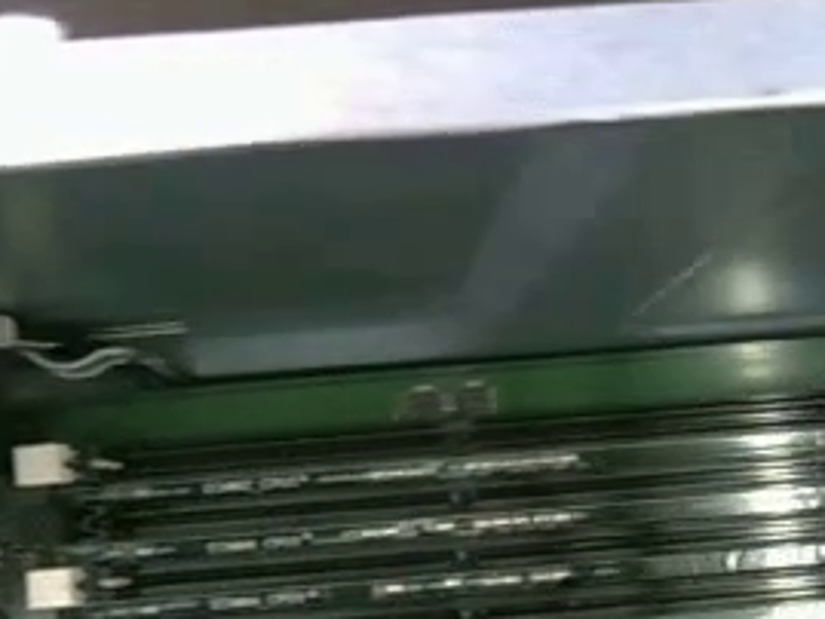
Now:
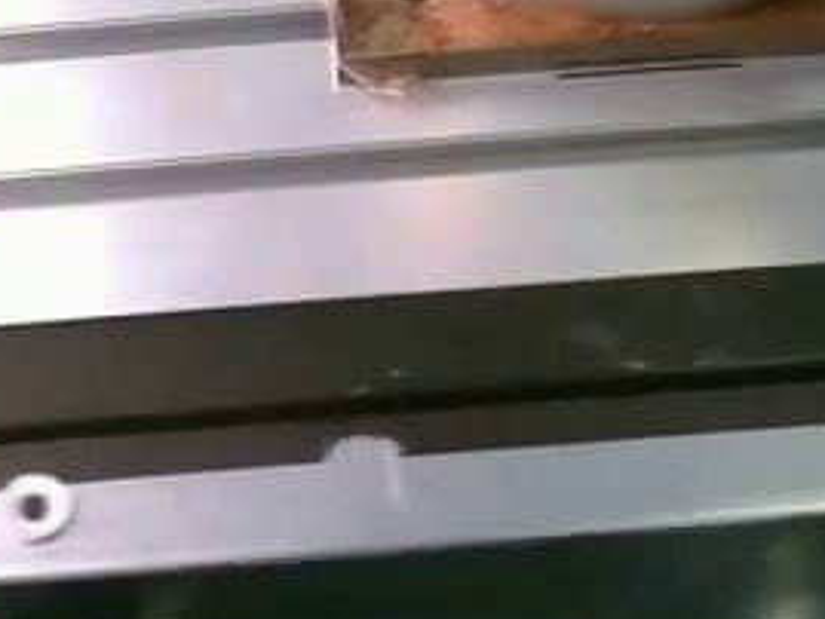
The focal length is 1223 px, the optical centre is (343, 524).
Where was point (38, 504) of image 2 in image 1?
out of view
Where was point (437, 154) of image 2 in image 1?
out of view
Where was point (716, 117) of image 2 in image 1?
out of view
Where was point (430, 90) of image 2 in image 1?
out of view
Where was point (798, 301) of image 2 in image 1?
out of view
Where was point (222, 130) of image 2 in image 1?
out of view
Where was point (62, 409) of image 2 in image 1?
out of view
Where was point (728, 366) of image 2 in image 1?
out of view
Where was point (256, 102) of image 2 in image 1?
out of view
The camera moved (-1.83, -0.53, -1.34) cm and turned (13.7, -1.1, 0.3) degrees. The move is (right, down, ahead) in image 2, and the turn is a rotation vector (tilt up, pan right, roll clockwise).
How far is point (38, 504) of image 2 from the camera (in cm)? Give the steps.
In image 1: out of view, so can't triangulate
Depth by eye: about 8.5 cm
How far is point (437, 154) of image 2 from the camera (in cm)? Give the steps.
In image 1: out of view, so can't triangulate
Depth by eye: about 28.2 cm
